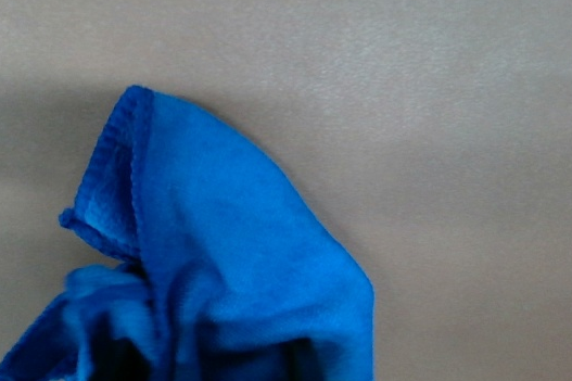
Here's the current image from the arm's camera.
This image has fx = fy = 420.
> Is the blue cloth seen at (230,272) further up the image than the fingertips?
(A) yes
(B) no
(A) yes
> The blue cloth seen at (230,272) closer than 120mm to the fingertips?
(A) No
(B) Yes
(B) Yes
